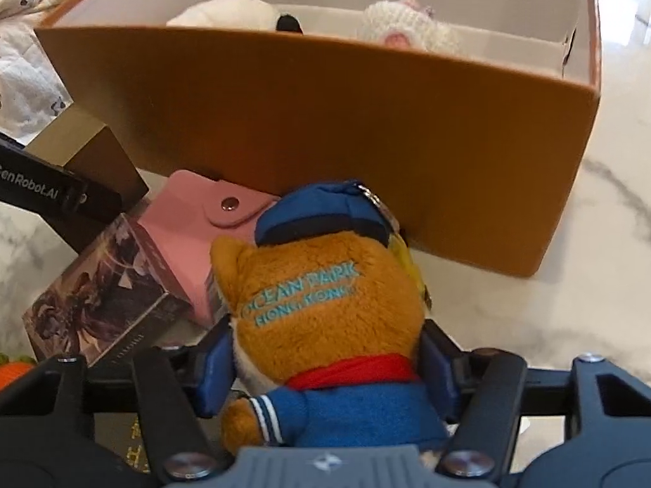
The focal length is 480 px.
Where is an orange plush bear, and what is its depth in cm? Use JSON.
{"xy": [326, 307], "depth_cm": 11.7}
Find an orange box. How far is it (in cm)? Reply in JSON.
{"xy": [473, 146], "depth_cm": 16.4}
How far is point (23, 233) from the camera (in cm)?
28.9
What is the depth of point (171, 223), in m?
0.25
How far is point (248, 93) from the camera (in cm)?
19.8
